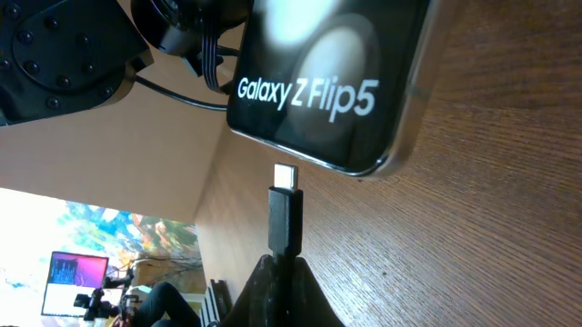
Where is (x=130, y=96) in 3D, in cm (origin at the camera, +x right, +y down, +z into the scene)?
(-34.0, -14.2, 63.3)

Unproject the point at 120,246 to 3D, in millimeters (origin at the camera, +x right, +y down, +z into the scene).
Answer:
(-1148, 575, 2004)

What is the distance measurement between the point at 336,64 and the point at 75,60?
15.2cm

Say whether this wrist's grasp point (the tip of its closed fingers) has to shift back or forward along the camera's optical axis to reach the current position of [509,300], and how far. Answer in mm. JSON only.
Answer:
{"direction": "forward", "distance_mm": 37}

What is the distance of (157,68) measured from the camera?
600mm

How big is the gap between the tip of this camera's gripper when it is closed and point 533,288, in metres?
0.111

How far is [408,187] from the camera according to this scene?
0.196 m

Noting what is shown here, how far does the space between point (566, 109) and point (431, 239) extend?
9.0 cm

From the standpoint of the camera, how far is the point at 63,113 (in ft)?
0.515

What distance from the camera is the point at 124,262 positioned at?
197.9 cm

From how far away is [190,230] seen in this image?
7.351ft

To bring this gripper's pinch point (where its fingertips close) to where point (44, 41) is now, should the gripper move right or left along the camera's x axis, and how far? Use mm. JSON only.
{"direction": "left", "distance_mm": 120}

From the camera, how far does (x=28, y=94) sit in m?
0.149

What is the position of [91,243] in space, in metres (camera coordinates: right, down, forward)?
(-1.305, 0.539, 1.938)

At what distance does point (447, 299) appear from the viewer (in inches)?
6.11

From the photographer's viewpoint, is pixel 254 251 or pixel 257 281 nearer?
pixel 257 281

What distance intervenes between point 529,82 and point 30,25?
24.7 cm

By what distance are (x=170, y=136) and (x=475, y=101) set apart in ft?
2.114

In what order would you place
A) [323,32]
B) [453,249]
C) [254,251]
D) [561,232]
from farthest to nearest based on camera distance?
[254,251], [453,249], [561,232], [323,32]

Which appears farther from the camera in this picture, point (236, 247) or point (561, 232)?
point (236, 247)

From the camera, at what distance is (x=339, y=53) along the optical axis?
62 millimetres

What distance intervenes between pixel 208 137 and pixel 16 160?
1.288ft

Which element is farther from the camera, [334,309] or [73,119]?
[73,119]

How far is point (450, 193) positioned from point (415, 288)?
2.36 inches

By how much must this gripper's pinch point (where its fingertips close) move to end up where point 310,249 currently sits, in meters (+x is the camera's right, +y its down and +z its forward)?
(0.021, 0.047, 0.182)

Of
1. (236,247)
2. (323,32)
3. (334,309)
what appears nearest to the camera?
(323,32)

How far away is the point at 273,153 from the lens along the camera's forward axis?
0.411 meters
